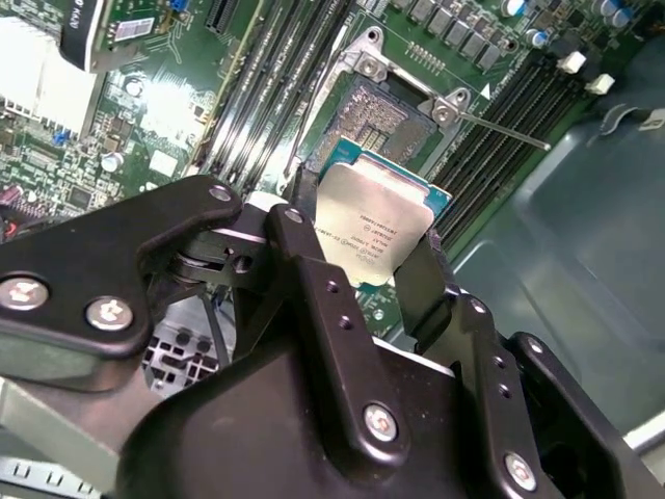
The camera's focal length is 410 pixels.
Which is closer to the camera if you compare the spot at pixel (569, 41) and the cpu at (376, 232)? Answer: The cpu at (376, 232).
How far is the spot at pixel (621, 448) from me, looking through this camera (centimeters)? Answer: 8.8 cm.
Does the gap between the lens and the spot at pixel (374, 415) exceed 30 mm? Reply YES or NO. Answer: YES.
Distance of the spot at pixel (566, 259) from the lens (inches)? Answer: 7.6 in.
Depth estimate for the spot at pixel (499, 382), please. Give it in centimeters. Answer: 8.8 cm.
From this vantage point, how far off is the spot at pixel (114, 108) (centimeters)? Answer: 21.6 cm.
